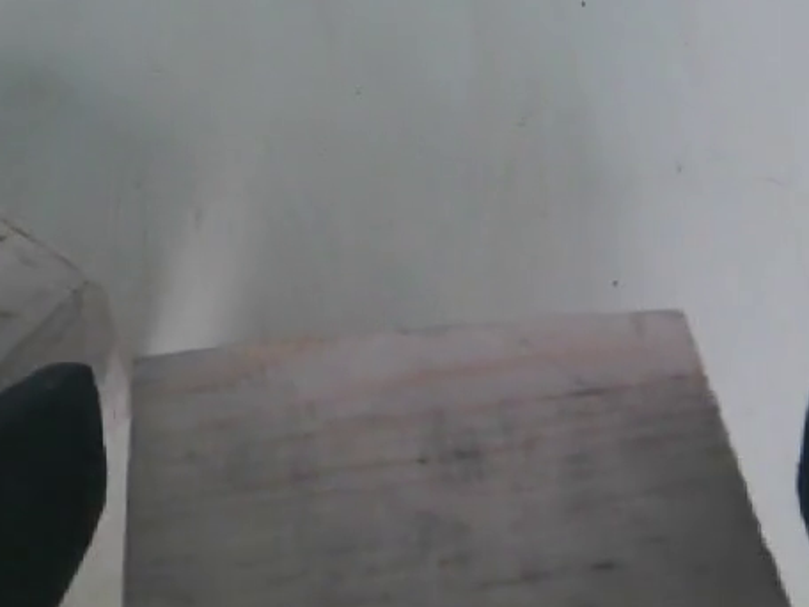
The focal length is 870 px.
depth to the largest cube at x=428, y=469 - 0.11 metres
